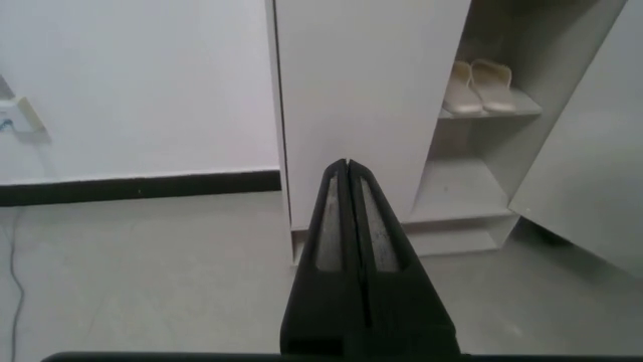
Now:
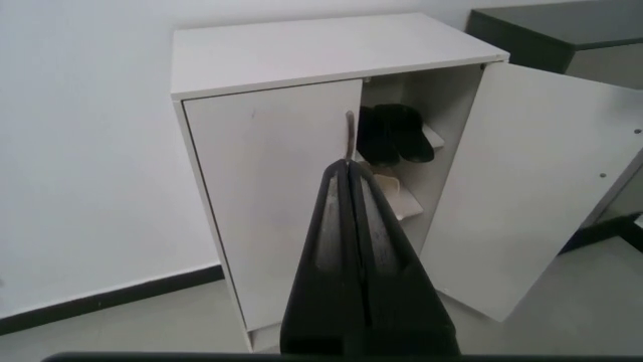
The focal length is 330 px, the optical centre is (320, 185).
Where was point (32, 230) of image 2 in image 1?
[74, 76]
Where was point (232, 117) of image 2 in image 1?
out of view
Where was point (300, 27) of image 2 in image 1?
out of view
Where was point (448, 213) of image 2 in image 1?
[593, 91]
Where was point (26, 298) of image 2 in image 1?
[66, 167]
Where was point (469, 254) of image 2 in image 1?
[614, 160]
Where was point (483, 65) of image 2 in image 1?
out of view
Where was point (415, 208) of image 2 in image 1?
[529, 105]
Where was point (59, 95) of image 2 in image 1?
out of view
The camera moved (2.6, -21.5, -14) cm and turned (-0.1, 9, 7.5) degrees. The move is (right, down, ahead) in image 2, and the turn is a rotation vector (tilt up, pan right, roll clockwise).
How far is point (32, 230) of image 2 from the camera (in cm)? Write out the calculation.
Match in image 1: (74, 76)
Lens distortion: small
With the camera's turn undone = (74, 76) rotated by (0.1, -9, -7.5) degrees = (-33, 101)
Parallax in y = 101 - 230 = -129 px
Pixels from centre = 101 - 185 = -84 px
Depth = (focal length * move down - pixels from centre * move ahead) / parallax = (330 * (-21.5) - (-84) * (-14)) / (-129) = (-7095 - 1176) / (-129) = -8271 / (-129) = 64.1 cm
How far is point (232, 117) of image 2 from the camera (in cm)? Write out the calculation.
Match in image 1: out of view, so can't triangulate
Estimated depth ~ 35.7 cm
